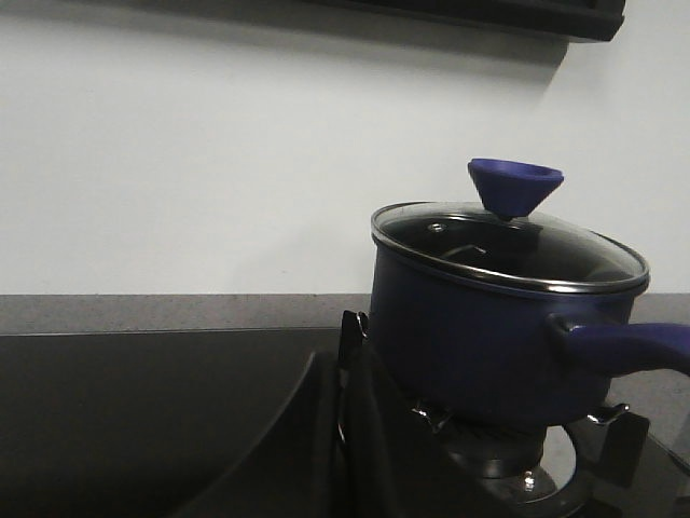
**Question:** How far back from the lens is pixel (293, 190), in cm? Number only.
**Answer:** 56.7

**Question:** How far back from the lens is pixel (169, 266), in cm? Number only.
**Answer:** 56.1

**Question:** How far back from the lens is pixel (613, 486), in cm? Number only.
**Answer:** 34.1

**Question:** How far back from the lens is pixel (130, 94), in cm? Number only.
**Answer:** 49.8

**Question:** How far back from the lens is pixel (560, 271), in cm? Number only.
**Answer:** 27.7

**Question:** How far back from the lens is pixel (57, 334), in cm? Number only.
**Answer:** 47.1

